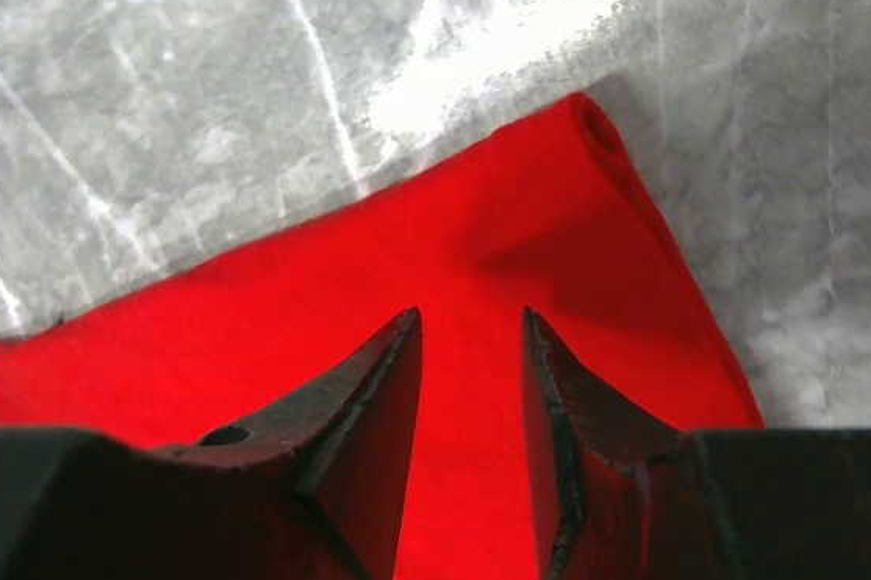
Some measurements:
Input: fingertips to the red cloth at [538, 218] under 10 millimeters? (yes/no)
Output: No.
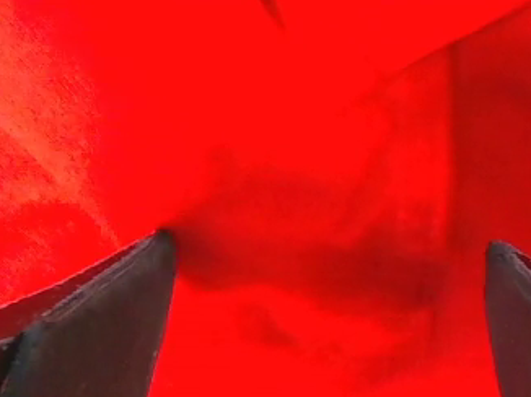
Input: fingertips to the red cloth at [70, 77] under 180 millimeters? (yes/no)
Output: Yes.
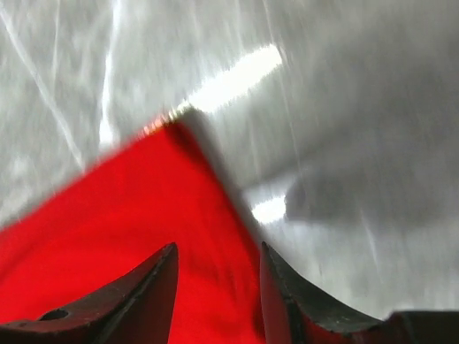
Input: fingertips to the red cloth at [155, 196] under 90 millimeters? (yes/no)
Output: Yes.
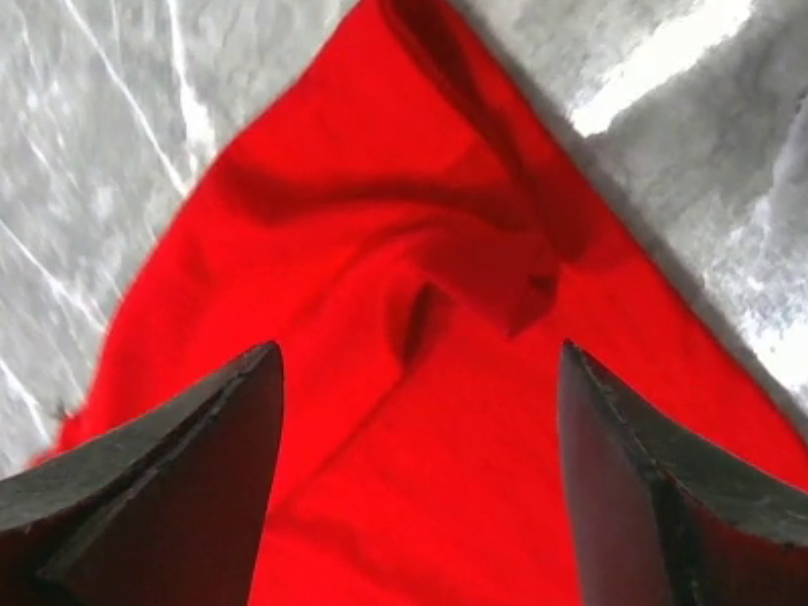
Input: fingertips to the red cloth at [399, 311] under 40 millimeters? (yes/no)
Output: No.
